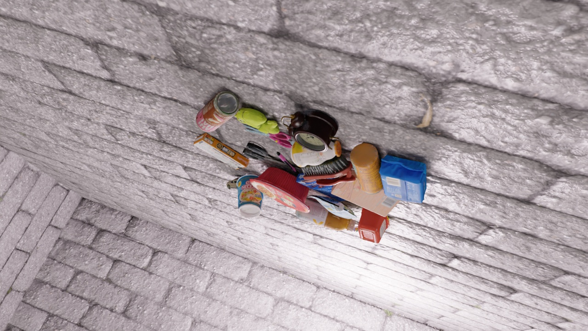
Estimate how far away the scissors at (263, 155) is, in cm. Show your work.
Opposite edges: (244, 147), (300, 170)
Physical span parallel to the image plane ~ 16.4 cm
Span in pixels = sqrt((300 - 244)**2 + (170 - 147)**2) = 61 px
Focal length ~ 420 px
Depth = focal length * physical span / span in pixels = 420 * 16.4 / 61 = 112.9 cm
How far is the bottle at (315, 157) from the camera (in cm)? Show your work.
Opposite edges: (290, 154), (341, 153)
Physical span parallel to the image plane ~ 11.3 cm
Span in pixels = sqrt((341 - 290)**2 + (154 - 153)**2) = 51 px
Depth = focal length * physical span / span in pixels = 420 * 11.3 / 51 = 93.1 cm
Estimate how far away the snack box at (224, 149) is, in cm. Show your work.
Opposite edges: (196, 137), (246, 166)
Physical span parallel to the image plane ~ 16.6 cm
Span in pixels = sqrt((246 - 196)**2 + (166 - 137)**2) = 58 px
Depth = focal length * physical span / span in pixels = 420 * 16.6 / 58 = 120.2 cm
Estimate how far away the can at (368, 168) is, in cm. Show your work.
Opposite edges: (359, 143), (377, 193)
Physical span parallel to the image plane ~ 11.5 cm
Span in pixels = sqrt((377 - 359)**2 + (193 - 143)**2) = 53 px
Depth = focal length * physical span / span in pixels = 420 * 11.5 / 53 = 91.1 cm
